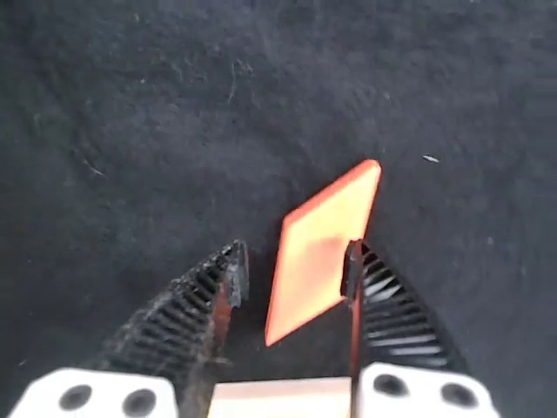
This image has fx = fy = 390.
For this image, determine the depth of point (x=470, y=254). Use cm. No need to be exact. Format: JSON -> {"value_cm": 16}
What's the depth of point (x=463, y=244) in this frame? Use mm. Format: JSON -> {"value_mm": 156}
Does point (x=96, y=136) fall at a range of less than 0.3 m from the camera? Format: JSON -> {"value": true}
